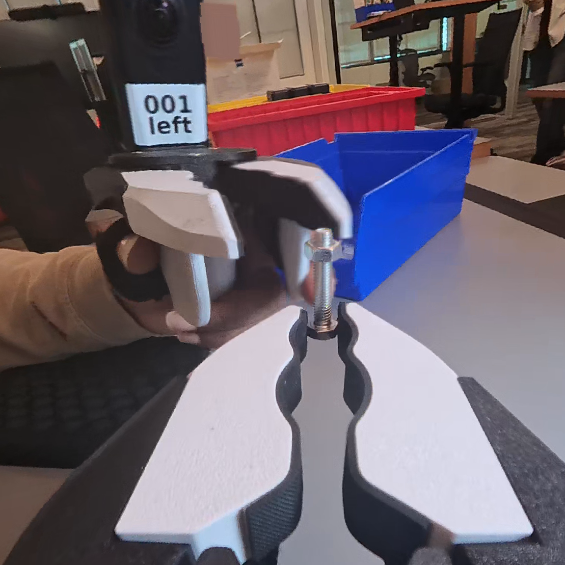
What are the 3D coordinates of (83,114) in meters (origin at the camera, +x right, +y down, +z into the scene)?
(-0.579, -0.481, 1.401)

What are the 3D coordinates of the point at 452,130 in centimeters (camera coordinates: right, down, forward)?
(22.2, -18.5, 53.0)

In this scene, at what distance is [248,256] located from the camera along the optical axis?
0.215 m

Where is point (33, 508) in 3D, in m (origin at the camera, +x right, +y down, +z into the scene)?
(-0.143, 0.135, 0.241)

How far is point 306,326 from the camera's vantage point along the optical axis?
0.415ft

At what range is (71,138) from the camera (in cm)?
132.0

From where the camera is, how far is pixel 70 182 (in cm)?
124.0

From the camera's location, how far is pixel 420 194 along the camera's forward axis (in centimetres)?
42.1

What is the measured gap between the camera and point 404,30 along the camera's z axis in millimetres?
3289

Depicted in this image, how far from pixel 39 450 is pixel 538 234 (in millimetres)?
514

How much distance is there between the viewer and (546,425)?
21.8 centimetres

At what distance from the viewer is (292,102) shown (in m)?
1.011

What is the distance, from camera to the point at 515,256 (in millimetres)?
415
